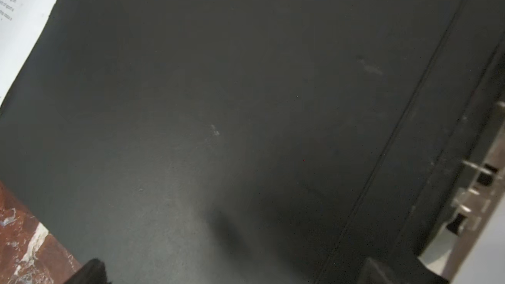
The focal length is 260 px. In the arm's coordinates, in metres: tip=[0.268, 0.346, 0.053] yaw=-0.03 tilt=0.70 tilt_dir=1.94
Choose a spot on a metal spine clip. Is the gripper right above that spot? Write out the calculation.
Metal spine clip: at (495, 170)
Going straight down, the gripper lands at: (251, 242)
Offset right in the image ≈ 0.101 m
Offset up in the image ≈ 0.034 m
Image right, in the arm's axes = (cos(yaw), sin(yaw)) = (cos(-0.03), sin(-0.03)) = (1.000, -0.030)
Image up, in the arm's axes = (-sin(yaw), cos(yaw)) = (0.030, 1.000)
Move = offset right · image right + offset up · image up = 0.101 · (1.000, -0.030) + 0.034 · (0.030, 1.000) = (0.102, 0.031) m
Target = tip + move = (0.268, 0.346) + (0.102, 0.031) = (0.370, 0.377) m
Distance to move = √(0.102² + 0.031²) = 0.107 m
Lined up (within 0.02 m)? 0.107 ≥ 0.02, so no
